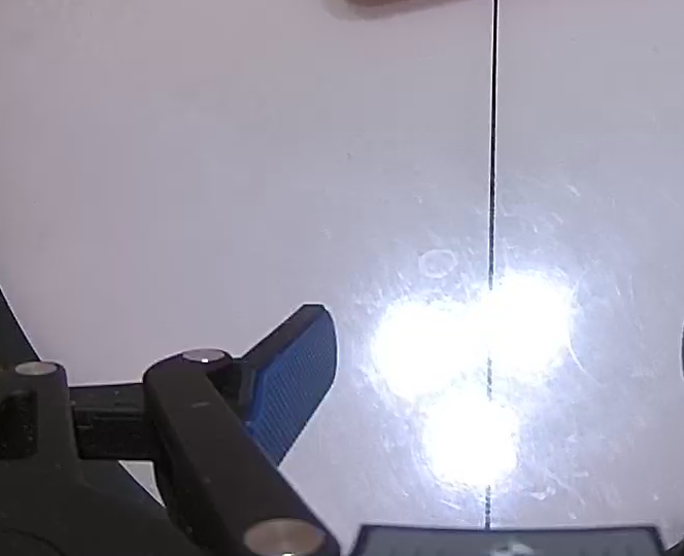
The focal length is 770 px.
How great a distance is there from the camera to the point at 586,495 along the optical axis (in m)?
0.298

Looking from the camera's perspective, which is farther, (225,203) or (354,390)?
(225,203)

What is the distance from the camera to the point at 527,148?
1.203 ft

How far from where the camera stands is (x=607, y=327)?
326 millimetres

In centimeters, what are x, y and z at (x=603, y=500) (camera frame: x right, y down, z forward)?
(10.2, 9.6, 29.6)

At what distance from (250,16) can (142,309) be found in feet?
0.573

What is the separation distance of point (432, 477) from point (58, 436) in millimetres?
237

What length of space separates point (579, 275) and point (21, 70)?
1.035ft

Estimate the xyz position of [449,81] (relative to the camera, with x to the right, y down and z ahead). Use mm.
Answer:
(55, -101, 384)

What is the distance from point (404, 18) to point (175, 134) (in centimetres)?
14.1

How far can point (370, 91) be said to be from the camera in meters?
0.384

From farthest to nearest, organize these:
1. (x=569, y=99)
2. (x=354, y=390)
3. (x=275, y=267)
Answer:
1. (x=569, y=99)
2. (x=275, y=267)
3. (x=354, y=390)

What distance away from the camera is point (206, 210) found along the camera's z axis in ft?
1.171

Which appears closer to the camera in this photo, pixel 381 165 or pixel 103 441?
pixel 103 441

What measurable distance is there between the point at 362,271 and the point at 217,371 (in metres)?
0.236

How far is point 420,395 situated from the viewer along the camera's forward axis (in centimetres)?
31.8

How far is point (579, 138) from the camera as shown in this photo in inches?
14.50

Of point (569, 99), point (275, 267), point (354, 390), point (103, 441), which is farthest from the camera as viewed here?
point (569, 99)

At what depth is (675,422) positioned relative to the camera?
307 mm

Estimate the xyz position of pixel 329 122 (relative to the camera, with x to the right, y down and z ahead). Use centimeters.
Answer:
(-0.7, -7.7, 37.6)

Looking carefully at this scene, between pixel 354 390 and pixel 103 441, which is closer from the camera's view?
pixel 103 441

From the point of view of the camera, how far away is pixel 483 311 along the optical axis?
333 mm

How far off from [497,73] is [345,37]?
0.084 metres
